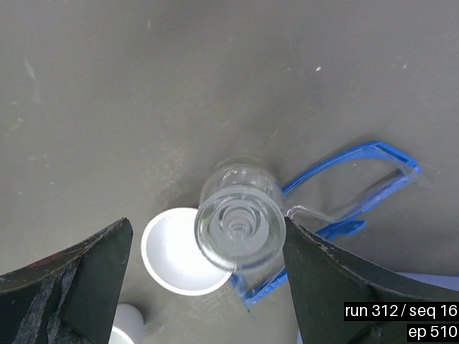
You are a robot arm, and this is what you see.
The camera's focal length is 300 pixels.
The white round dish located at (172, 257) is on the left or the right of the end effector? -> left
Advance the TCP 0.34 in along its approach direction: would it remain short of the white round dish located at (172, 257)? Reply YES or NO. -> YES
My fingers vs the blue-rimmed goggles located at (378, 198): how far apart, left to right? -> 4.4 in right
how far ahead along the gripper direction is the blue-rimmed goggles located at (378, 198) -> 1.6 in
